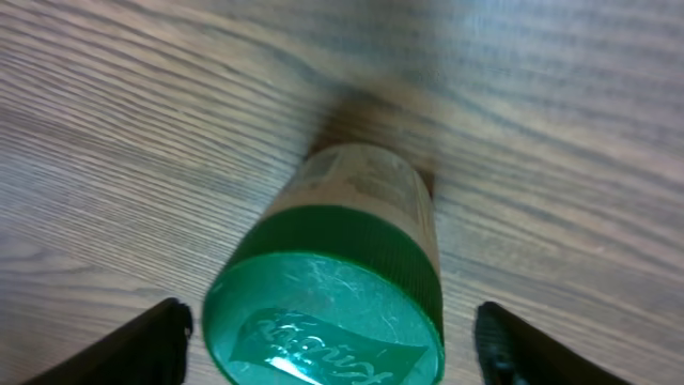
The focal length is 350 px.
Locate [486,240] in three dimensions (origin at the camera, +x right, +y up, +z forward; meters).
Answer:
(0.069, -0.023, 0.161)

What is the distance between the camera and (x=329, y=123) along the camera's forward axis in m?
0.151

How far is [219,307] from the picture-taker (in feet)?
0.272

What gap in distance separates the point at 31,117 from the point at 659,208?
29.6 centimetres

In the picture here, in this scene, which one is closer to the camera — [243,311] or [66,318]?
[243,311]

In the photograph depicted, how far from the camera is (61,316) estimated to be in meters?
0.248

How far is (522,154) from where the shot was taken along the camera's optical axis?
5.57 inches

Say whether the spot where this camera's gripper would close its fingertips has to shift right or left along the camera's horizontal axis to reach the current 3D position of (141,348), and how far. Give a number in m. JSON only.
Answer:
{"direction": "left", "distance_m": 0.040}

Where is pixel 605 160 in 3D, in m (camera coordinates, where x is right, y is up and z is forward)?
(0.106, 0.012, 0.137)

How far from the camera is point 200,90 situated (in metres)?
0.155

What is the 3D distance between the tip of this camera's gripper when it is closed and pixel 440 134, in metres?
0.088

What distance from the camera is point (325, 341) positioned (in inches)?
3.22

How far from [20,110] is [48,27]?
0.168ft

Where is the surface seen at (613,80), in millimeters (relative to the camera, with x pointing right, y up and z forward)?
(100, 40, 125)

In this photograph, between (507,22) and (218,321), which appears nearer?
(218,321)

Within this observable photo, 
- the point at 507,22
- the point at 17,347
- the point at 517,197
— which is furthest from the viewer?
the point at 17,347

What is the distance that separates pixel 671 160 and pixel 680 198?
17 millimetres

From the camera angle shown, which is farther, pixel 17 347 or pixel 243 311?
pixel 17 347

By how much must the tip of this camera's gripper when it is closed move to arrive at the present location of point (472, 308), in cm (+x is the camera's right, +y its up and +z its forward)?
(7.0, -2.6, 8.4)

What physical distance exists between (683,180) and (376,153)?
0.120 metres

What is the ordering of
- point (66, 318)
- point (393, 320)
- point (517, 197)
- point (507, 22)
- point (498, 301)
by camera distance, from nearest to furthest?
1. point (393, 320)
2. point (507, 22)
3. point (517, 197)
4. point (498, 301)
5. point (66, 318)

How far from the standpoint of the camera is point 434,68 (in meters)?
0.134

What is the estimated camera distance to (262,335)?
83 mm

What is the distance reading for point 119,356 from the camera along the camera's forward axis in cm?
6.5

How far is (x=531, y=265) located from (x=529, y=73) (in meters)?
0.088

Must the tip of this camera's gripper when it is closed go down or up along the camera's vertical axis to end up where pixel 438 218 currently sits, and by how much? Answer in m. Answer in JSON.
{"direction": "up", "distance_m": 0.022}
